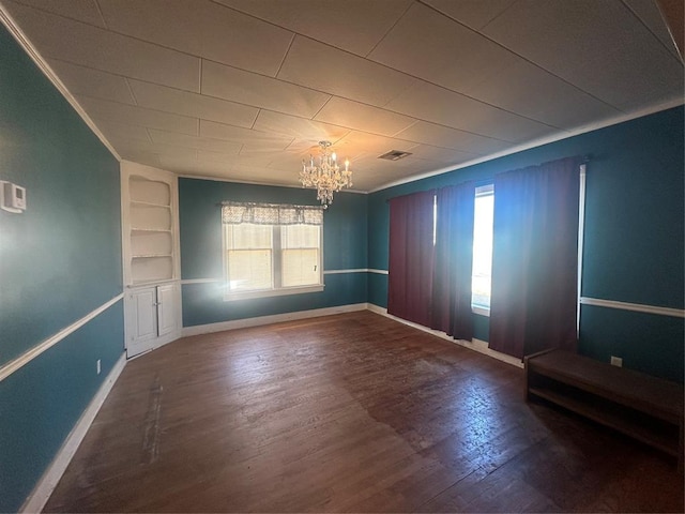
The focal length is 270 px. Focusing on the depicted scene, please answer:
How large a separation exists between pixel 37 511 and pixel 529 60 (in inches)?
143

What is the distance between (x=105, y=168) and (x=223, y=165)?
125 cm

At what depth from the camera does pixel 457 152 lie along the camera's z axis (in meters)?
3.24

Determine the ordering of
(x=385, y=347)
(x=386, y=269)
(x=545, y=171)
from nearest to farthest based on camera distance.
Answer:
(x=545, y=171), (x=385, y=347), (x=386, y=269)

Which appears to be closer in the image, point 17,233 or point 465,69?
point 17,233

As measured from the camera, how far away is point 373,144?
9.52 ft

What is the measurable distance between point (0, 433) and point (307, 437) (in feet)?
5.19

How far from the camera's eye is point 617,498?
151 cm

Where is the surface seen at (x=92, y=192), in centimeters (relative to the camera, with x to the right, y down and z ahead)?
(-218, -56, 238)

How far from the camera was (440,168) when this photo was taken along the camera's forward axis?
157 inches

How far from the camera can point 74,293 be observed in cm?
196

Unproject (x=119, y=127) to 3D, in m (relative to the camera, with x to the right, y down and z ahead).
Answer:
(-1.99, -1.15, 2.45)

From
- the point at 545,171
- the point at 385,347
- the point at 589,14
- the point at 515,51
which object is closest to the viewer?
the point at 589,14

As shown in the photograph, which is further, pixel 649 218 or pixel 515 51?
pixel 649 218

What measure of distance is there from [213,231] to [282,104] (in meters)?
2.94

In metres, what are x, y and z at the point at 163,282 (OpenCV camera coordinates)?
(-2.55, 0.36, 3.89)

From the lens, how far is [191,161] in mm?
3453

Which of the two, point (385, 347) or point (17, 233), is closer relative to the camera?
point (17, 233)

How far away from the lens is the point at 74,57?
1525 mm

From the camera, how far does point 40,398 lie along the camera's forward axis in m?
1.51

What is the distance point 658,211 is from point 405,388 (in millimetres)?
2579

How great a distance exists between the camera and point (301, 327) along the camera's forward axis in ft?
15.2

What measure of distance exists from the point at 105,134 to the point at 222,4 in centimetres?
223
